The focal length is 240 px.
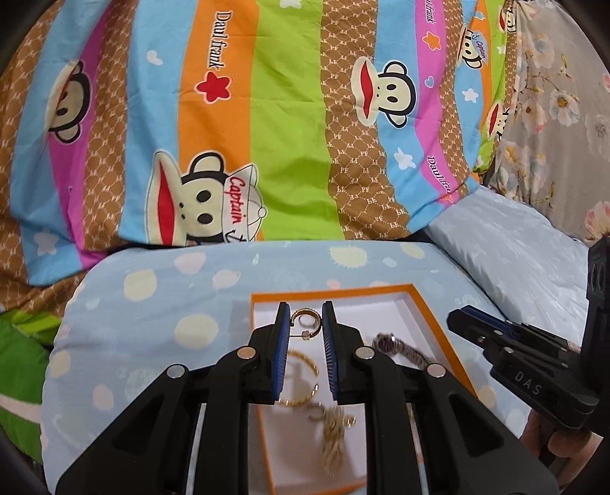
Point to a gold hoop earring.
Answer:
(306, 322)

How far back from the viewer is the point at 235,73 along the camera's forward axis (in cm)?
33.5

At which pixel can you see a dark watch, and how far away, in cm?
[397,347], 22.6 cm

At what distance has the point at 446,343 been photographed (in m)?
0.213

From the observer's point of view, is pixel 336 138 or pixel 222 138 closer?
pixel 222 138

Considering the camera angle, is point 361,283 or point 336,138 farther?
point 336,138

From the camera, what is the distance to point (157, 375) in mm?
170

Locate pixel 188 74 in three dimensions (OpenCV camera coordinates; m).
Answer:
(-0.202, -0.302, 0.289)

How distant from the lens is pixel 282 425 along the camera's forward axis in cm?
15.8

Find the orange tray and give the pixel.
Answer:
[435, 316]

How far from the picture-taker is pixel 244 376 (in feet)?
0.221

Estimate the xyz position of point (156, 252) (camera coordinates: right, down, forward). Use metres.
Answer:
(-0.228, 0.008, 0.308)

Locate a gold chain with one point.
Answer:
(334, 438)

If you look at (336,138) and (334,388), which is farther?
(336,138)

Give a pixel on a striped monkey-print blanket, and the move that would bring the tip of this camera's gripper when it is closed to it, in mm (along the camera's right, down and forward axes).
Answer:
(286,133), offset (-33, -241, 259)

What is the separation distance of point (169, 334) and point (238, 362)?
194 millimetres

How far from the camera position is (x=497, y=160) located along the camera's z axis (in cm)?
73.5

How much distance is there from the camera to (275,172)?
394 mm

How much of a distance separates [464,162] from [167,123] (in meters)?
0.787

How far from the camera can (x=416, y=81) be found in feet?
1.484

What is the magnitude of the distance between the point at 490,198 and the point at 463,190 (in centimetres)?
21.6

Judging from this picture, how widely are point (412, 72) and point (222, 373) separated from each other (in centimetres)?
70.3
